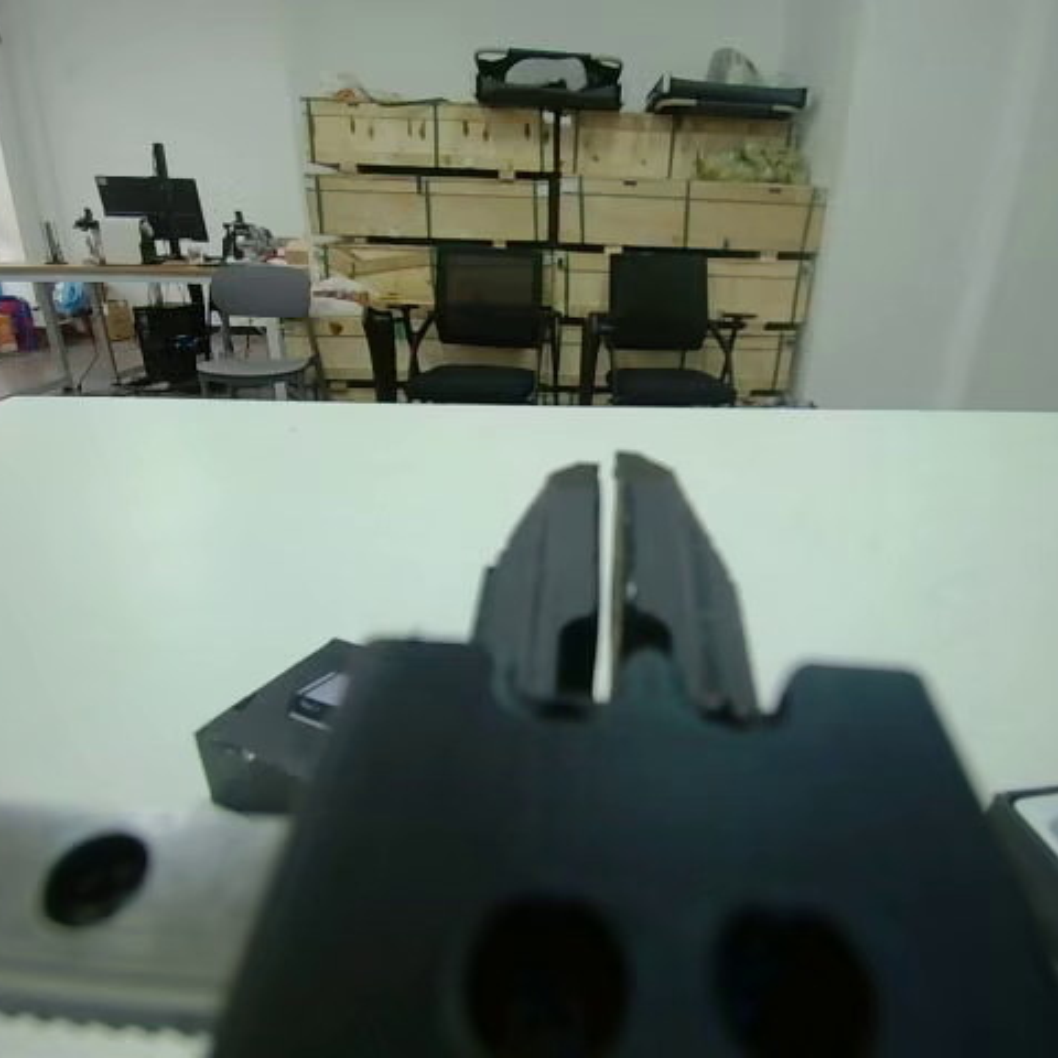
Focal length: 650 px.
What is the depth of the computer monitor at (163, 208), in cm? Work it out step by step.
True size ≈ 41.9 cm
Edge pixels: (105, 205), (202, 210)
Size in the image = √((202 - 105)² + (210 - 205)²) = 97 px
Depth = focal length · true size / size in the image = 650 · 41.9 / 97 = 280.8 cm
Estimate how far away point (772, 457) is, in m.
0.536
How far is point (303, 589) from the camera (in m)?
0.313
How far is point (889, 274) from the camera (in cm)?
249.9
